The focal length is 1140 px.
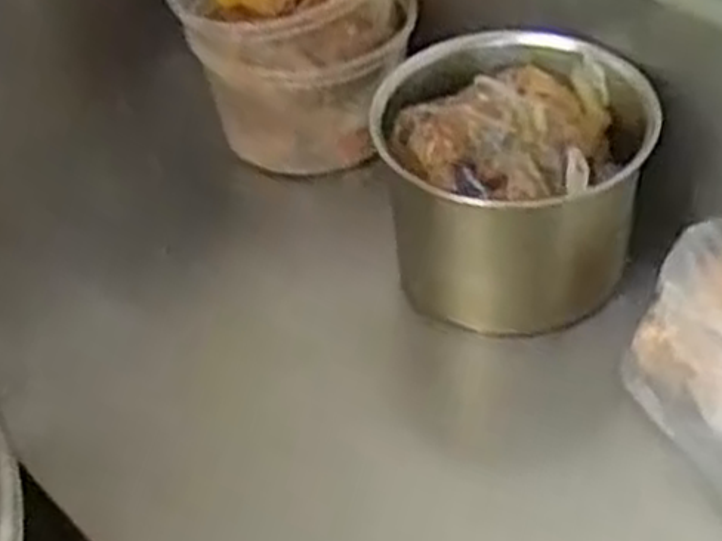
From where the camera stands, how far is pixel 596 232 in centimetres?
63.8

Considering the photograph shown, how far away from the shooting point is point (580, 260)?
2.115ft

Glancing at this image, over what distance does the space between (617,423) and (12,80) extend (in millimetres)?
483

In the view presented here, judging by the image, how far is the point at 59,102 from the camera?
84.5cm

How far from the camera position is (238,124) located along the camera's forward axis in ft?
2.51

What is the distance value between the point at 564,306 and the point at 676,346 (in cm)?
9.5

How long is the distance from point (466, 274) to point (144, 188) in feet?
1.07

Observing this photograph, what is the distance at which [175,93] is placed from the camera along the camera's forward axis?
34.48 inches

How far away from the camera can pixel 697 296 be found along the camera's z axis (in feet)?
1.90

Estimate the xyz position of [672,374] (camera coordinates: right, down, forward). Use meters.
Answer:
(0.160, 0.054, 0.580)

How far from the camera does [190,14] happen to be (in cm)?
73.4

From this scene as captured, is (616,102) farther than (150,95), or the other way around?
(150,95)

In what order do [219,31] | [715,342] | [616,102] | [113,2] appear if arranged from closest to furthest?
1. [715,342]
2. [616,102]
3. [219,31]
4. [113,2]

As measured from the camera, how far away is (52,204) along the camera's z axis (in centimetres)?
85.8

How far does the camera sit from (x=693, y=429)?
570mm

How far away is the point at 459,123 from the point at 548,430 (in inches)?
7.63

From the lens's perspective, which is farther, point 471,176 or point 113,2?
point 113,2

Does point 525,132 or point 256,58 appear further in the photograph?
point 256,58

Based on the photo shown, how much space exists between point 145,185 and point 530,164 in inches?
14.58

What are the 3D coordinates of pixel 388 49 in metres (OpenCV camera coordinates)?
(0.018, -0.140, 0.733)

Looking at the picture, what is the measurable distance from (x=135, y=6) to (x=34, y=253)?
0.644 feet

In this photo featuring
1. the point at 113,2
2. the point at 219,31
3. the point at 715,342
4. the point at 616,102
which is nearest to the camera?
the point at 715,342

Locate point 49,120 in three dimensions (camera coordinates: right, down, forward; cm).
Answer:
(-22.7, -10.9, 84.3)
